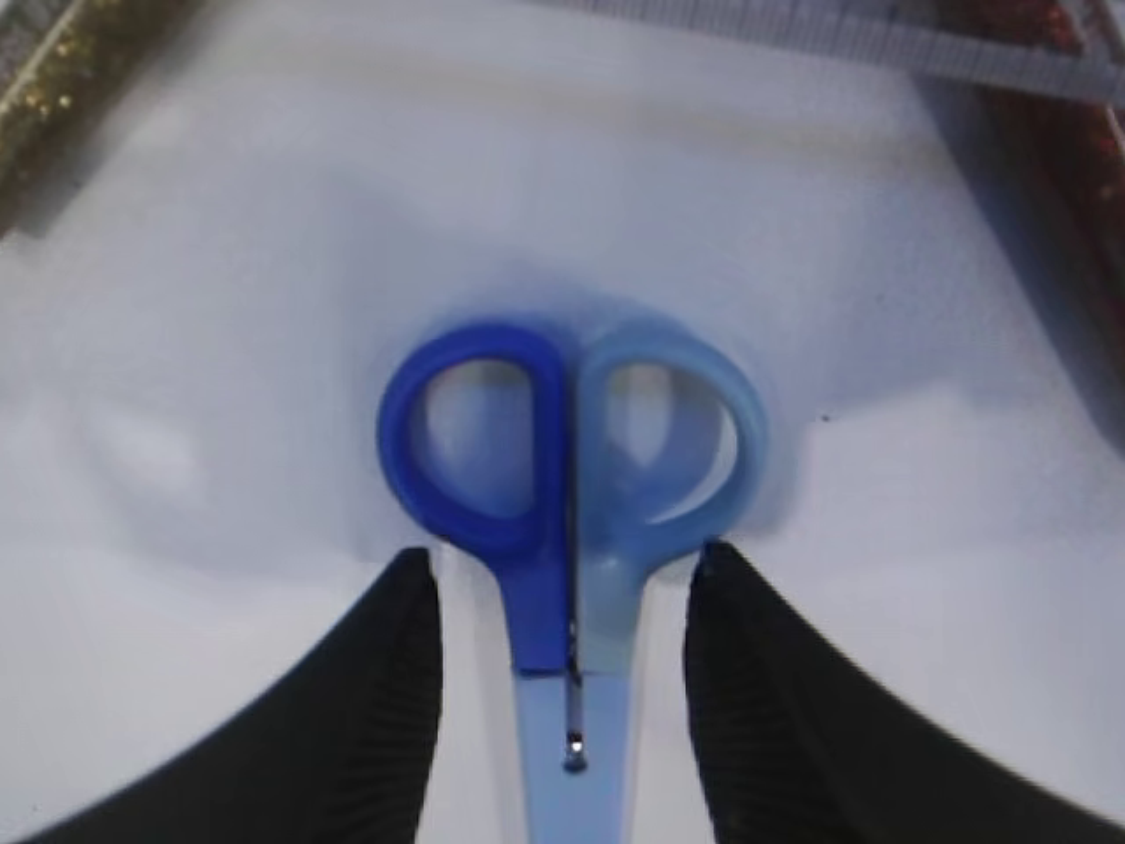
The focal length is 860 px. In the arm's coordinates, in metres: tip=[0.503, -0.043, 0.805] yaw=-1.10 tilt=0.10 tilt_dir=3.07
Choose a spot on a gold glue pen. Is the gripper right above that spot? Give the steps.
Gold glue pen: pixel (72, 53)
Going straight down, the gripper lands at: (559, 550)
Offset right in the picture ≈ -0.054 m
Offset up in the picture ≈ 0.067 m
Picture right, in the arm's axes = (cos(yaw), sin(yaw)) = (cos(-1.10), sin(-1.10)) = (0.454, -0.891)
Picture up, in the arm's axes = (-sin(yaw), cos(yaw)) = (0.891, 0.454)
Move = offset right × picture right + offset up × picture up = -0.054 × (0.454, -0.891) + 0.067 × (0.891, 0.454) = (0.035, 0.079) m
Goal = tip + move = (0.503, -0.043) + (0.035, 0.079) = (0.538, 0.036) m
Distance to move = √(0.035² + 0.079²) = 0.086 m
Lined up (within 0.02 m)? 0.086 ≥ 0.02, so no
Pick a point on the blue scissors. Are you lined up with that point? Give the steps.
Blue scissors: pixel (572, 589)
Going straight down, the gripper lands at: (559, 550)
Offset right in the picture ≈ 0.002 m
Offset up in the picture ≈ -0.008 m
Picture right, in the arm's axes = (cos(yaw), sin(yaw)) = (cos(-1.10), sin(-1.10)) = (0.454, -0.891)
Picture up, in the arm's axes = (-sin(yaw), cos(yaw)) = (0.891, 0.454)
Move = offset right × picture right + offset up × picture up = 0.002 × (0.454, -0.891) + (-0.008) × (0.891, 0.454) = (-0.006, -0.005) m
Goal = tip + move = (0.503, -0.043) + (-0.006, -0.005) = (0.497, -0.048) m
Distance to move = √((-0.006)² + (-0.005)²) = 0.008 m
Lined up (within 0.02 m)? 0.008 < 0.02, so yes
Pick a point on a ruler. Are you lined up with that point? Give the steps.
Ruler: pixel (881, 34)
Going straight down, the gripper lands at: (559, 550)
Offset right in the picture ≈ 0.036 m
Offset up in the picture ≈ 0.068 m
Picture right, in the arm's axes = (cos(yaw), sin(yaw)) = (cos(-1.10), sin(-1.10)) = (0.454, -0.891)
Picture up, in the arm's axes = (-sin(yaw), cos(yaw)) = (0.891, 0.454)
Move = offset right × picture right + offset up × picture up = 0.036 × (0.454, -0.891) + 0.068 × (0.891, 0.454) = (0.077, -0.001) m
Goal = tip + move = (0.503, -0.043) + (0.077, -0.001) = (0.580, -0.044) m
Distance to move = √(0.077² + (-0.001)²) = 0.077 m
Lined up (within 0.02 m)? 0.077 ≥ 0.02, so no
